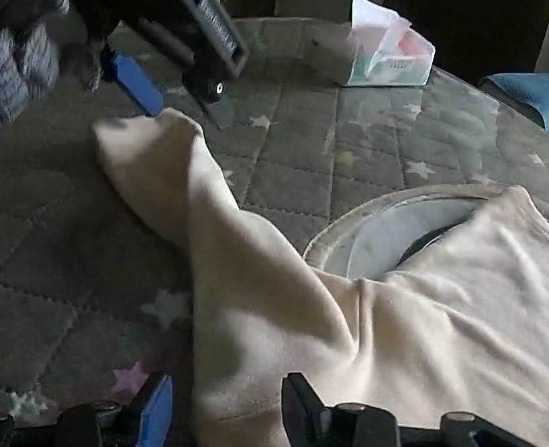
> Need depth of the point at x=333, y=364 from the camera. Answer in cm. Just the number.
19.8
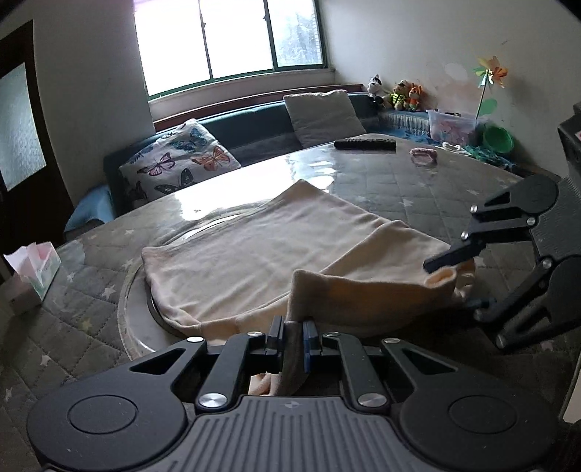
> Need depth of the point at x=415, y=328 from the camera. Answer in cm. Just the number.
19.2
